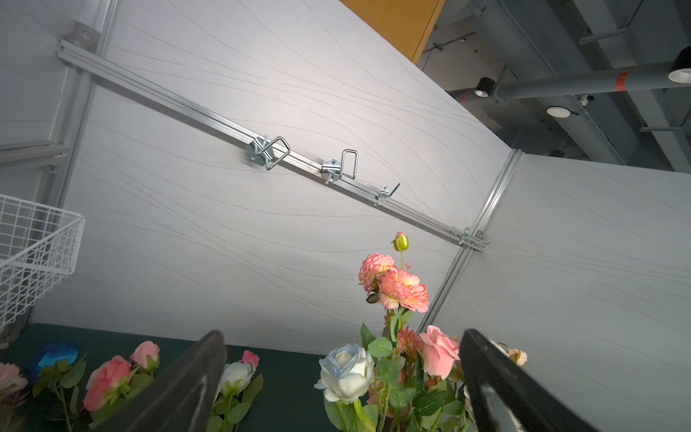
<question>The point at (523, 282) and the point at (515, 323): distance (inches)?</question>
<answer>4.9in</answer>
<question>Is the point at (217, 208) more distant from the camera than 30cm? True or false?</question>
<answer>true</answer>
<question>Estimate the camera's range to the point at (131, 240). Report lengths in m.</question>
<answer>0.582m</answer>
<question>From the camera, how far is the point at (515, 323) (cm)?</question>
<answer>76.4cm</answer>
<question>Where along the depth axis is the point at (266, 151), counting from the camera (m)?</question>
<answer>0.568m</answer>
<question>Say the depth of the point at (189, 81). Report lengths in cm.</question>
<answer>52.3cm</answer>
